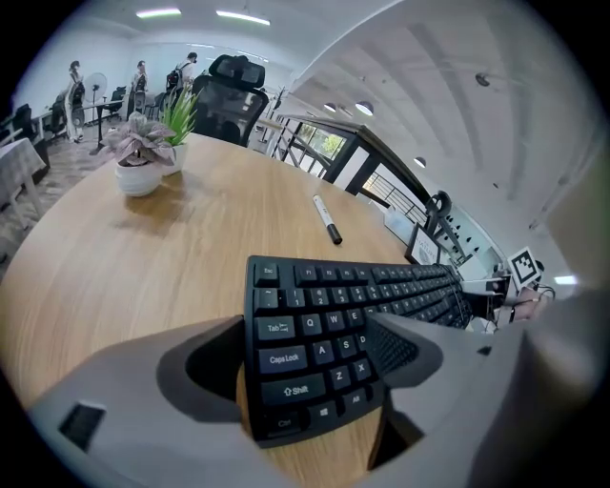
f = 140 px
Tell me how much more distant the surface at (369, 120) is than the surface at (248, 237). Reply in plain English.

Just about 4482 mm.

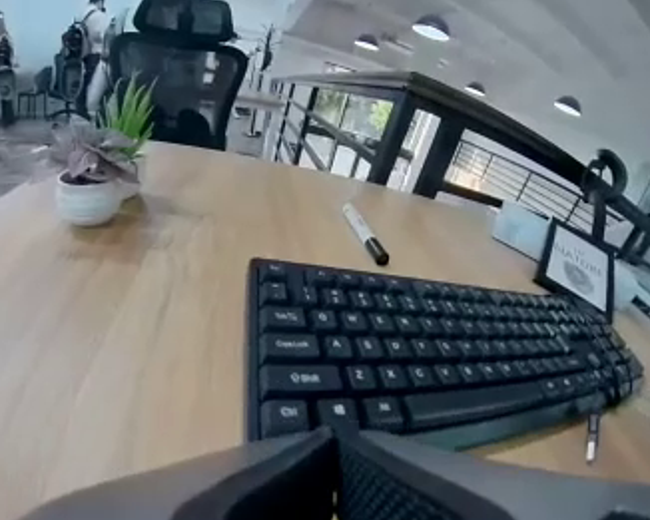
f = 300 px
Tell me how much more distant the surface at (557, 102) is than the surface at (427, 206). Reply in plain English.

Just about 3401 mm.

